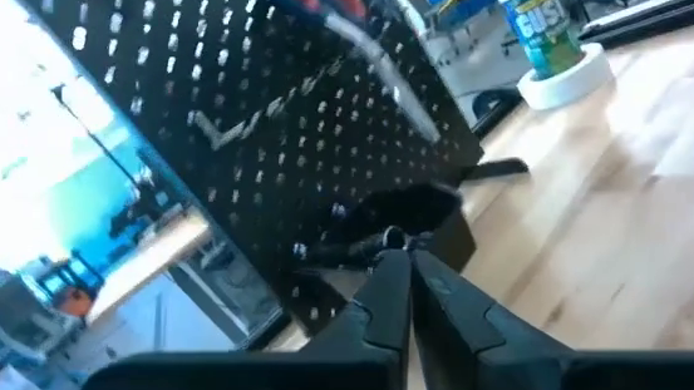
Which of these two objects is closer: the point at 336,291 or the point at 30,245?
the point at 336,291

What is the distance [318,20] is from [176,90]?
0.472 feet

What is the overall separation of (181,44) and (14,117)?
3.809m

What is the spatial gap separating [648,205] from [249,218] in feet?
1.014

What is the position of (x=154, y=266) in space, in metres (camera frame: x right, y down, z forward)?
(-0.807, 0.302, 1.760)

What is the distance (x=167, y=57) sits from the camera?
300 mm

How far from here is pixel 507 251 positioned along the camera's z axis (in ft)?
1.158

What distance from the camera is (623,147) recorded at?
0.376 m

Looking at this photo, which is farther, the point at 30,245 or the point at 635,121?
the point at 30,245

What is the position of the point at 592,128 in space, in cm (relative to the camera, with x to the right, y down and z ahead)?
(27.7, -7.5, 43.8)

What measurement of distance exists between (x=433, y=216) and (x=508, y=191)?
17.0 centimetres

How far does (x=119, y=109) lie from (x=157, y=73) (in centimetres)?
3.7

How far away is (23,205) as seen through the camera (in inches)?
131.05

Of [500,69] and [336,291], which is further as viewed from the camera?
[500,69]

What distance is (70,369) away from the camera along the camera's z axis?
11.120 feet

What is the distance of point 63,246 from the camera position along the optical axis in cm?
335.1

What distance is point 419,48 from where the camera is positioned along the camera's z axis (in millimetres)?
448

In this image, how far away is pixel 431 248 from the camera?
0.894ft

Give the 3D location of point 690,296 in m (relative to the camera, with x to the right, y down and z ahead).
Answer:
(0.199, 0.059, 0.220)

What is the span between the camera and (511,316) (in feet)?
0.222

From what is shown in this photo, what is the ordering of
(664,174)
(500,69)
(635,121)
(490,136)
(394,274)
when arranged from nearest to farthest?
1. (394,274)
2. (664,174)
3. (635,121)
4. (490,136)
5. (500,69)

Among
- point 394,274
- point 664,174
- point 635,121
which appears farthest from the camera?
point 635,121

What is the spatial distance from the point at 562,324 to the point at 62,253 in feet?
12.923
